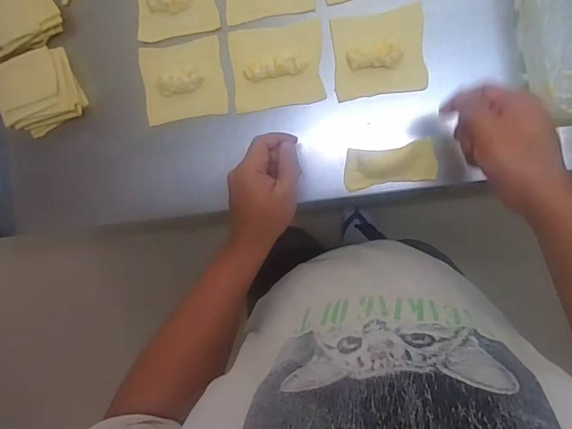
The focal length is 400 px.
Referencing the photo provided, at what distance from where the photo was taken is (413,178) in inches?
19.19

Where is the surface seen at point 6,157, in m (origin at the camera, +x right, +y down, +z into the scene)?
(-0.410, -0.083, 0.585)

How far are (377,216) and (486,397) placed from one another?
44.67 inches

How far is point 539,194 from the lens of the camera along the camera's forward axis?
32.7 centimetres

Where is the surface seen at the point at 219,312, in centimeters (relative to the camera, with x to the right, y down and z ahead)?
(-7.3, 10.9, 44.0)

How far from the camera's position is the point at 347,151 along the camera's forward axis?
1.637ft

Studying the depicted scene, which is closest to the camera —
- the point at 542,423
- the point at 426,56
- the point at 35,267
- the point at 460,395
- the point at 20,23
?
the point at 542,423

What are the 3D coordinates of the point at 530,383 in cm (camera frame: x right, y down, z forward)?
(15.5, 10.7, 25.3)

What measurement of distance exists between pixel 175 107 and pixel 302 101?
0.548 ft

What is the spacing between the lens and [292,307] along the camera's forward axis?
0.419m

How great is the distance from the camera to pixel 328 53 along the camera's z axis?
0.487 metres

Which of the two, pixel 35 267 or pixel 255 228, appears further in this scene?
pixel 35 267

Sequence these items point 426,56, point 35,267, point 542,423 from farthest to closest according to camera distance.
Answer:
point 35,267, point 426,56, point 542,423

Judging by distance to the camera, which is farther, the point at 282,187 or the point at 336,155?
the point at 336,155

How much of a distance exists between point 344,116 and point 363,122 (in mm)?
25

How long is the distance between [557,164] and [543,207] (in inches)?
1.48

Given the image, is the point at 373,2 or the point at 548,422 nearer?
the point at 548,422

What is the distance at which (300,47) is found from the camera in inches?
19.39

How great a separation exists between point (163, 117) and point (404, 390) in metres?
0.431

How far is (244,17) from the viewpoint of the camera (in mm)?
503

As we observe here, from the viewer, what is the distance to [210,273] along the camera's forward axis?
1.443 feet

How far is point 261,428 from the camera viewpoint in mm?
250

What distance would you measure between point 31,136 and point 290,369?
50.9 centimetres
